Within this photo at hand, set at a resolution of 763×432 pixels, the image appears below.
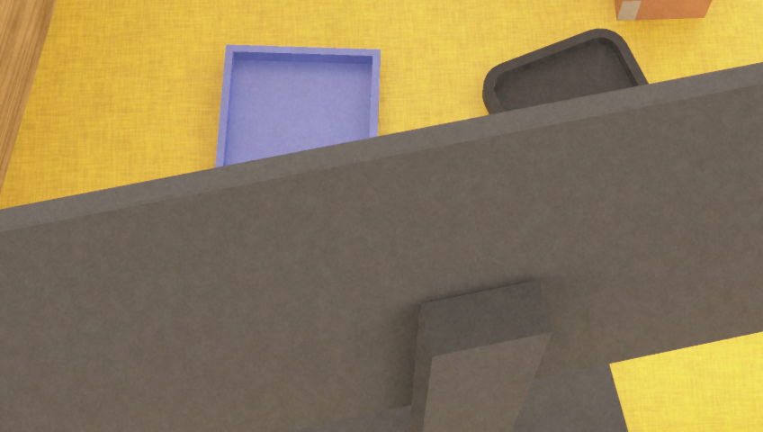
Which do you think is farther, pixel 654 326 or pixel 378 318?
pixel 654 326

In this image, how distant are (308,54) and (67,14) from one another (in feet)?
0.599

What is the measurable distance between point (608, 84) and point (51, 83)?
0.397 meters

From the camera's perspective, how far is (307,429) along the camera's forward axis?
33.56 inches

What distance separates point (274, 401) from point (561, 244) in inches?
8.47

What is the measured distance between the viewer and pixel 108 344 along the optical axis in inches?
22.24

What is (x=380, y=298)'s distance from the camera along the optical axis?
0.585 meters

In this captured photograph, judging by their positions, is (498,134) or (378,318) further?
(378,318)

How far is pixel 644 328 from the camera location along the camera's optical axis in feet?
2.417

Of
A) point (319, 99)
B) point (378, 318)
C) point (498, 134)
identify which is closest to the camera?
point (498, 134)

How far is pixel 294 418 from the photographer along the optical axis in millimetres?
759

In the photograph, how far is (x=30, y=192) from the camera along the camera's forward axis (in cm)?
92.3

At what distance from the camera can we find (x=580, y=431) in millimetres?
852

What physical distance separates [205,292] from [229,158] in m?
0.406

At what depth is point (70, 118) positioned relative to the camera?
0.944 metres

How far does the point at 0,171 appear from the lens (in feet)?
3.006

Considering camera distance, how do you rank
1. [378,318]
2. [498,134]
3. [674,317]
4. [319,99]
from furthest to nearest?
[319,99]
[674,317]
[378,318]
[498,134]

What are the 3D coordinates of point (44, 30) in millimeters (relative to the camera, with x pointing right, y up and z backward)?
(-242, 134, -961)

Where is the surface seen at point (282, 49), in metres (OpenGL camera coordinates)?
(-0.070, 0.118, -0.946)

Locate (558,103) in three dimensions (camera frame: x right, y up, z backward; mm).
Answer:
(60, 38, -451)

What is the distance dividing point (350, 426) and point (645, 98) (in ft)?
1.481

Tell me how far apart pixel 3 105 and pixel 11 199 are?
6.6cm

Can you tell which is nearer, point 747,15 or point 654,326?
point 654,326
